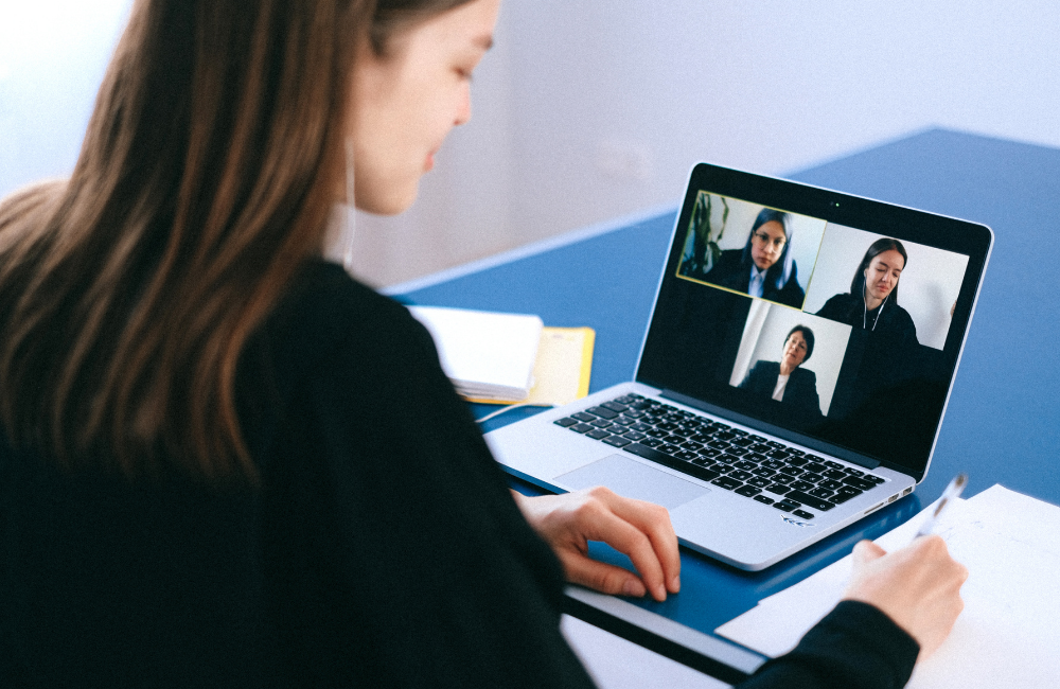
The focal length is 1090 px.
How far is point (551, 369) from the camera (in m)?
1.237
